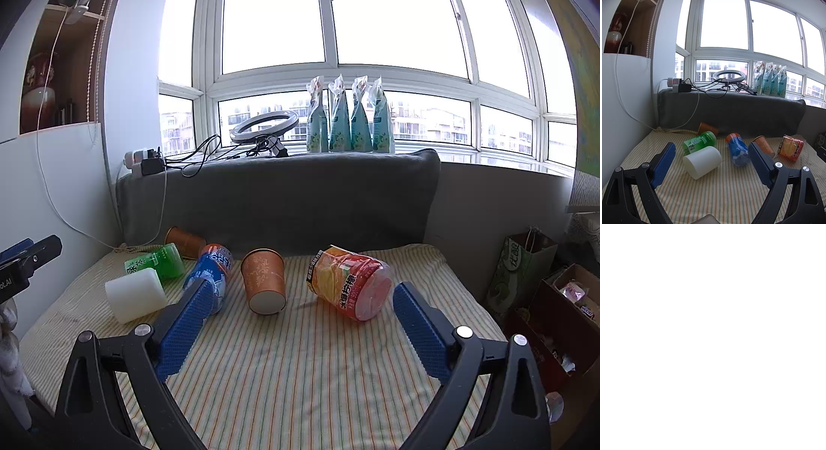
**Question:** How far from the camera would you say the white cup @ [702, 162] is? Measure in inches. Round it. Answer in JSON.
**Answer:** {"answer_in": 10}

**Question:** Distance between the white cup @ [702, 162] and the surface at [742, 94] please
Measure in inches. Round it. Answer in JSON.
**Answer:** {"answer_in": 14}

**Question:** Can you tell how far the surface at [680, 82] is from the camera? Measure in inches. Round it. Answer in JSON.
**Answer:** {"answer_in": 20}

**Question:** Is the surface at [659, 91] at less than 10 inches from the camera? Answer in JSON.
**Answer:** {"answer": false}

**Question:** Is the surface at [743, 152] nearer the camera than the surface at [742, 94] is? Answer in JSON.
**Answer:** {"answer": true}

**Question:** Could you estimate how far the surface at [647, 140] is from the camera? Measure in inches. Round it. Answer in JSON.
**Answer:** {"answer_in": 16}

